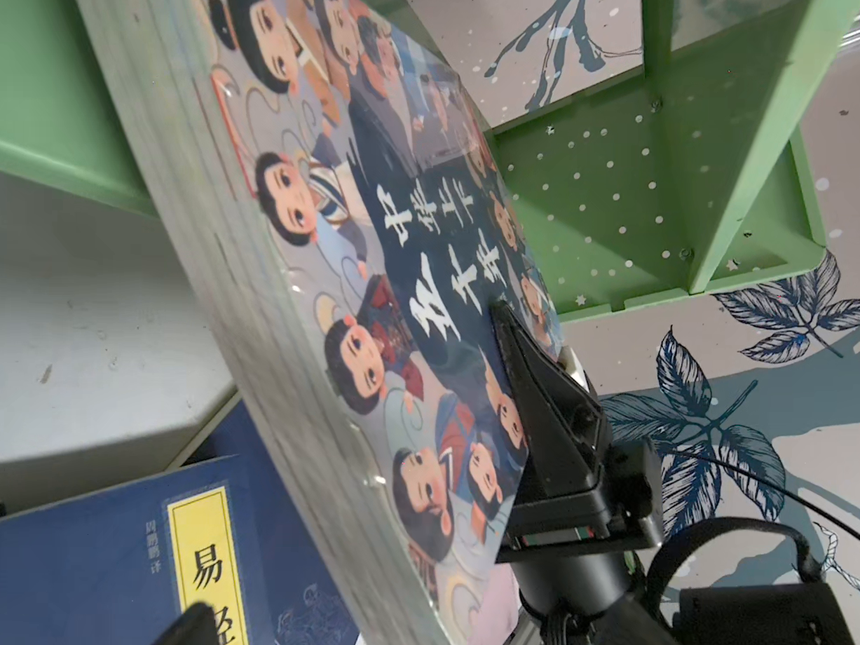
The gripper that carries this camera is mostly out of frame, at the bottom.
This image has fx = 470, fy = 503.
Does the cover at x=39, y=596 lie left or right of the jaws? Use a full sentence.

Compared with the jaws, the cover at x=39, y=596 is off to the left.

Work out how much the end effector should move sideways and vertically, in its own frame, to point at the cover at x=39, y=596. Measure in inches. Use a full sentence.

Aligning the claw with the cover at x=39, y=596 in the gripper frame takes 5.0 in to the left and 2.3 in down.

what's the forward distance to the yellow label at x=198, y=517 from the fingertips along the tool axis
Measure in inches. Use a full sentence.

The axial distance from the jaws to the yellow label at x=198, y=517 is 4.2 in.

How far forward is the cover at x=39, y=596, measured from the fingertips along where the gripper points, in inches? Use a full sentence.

To be level with the cover at x=39, y=596, the gripper must still advance 2.1 in.

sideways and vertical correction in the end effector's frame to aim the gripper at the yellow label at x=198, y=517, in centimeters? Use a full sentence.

To line the gripper up with the yellow label at x=198, y=517 in its own frame, it should move 9.7 cm to the left and 7.8 cm down.

